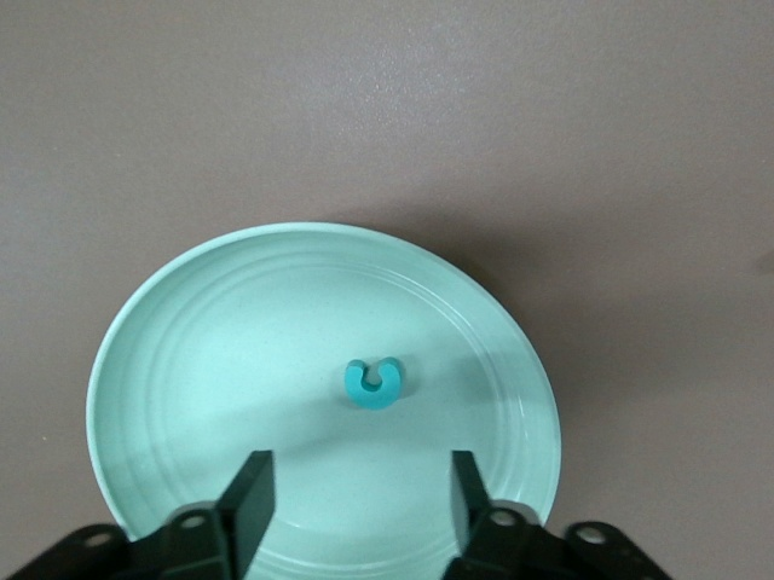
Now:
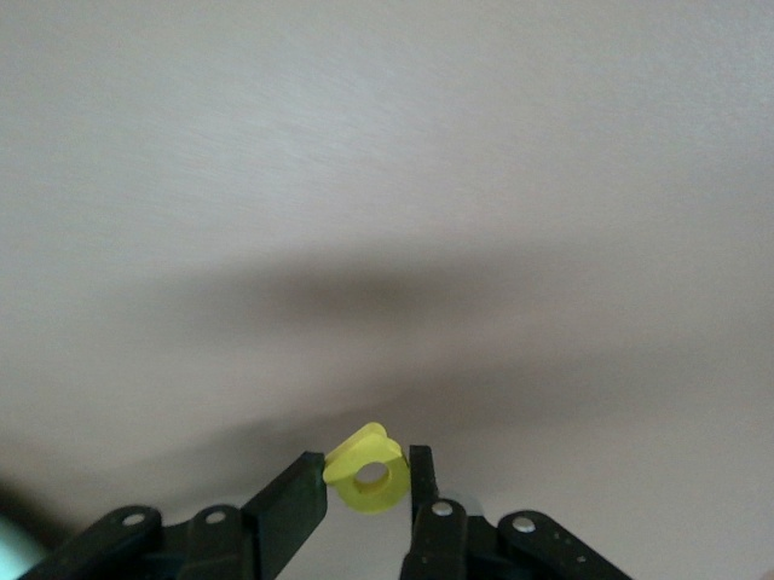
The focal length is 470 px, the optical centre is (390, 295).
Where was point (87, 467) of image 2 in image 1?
[520, 235]
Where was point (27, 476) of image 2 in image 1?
[464, 247]
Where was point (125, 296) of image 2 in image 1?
[569, 39]
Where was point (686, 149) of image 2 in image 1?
out of view
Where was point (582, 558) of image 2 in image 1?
on the gripper
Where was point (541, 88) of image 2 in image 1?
out of view
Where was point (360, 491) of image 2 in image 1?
moved
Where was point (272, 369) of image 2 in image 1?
[720, 110]
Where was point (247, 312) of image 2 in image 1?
[699, 43]
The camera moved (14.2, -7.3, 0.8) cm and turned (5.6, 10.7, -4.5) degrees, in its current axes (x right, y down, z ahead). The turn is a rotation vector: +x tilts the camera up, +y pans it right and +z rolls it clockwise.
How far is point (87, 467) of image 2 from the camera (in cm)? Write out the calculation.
In image 1: (520, 235)
Lens distortion: small
With the camera's turn undone = (520, 235) rotated by (-5.6, -10.7, 4.5) degrees = (431, 289)
Shift in x = 431 - 87 = 344 px
Pixels from centre = 431 - 390 = 41 px
Depth = (focal length * move right - pixels from centre * move ahead) / shift = (470 * 14.2 - 41 * 0.8) / 344 = (6674 - 32.8) / 344 = 6641.2 / 344 = 19.3 cm
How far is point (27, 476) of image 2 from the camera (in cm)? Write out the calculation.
In image 1: (464, 247)
Lens distortion: small
With the camera's turn undone = (464, 247) rotated by (-5.6, -10.7, 4.5) degrees = (377, 296)
Shift in x = 377 - 27 = 350 px
Pixels from centre = 377 - 390 = -13 px
Depth = (focal length * move right - pixels from centre * move ahead) / shift = (470 * 14.2 - (-13) * 0.8) / 350 = (6674 - (-10.4)) / 350 = 6684.4 / 350 = 19.1 cm
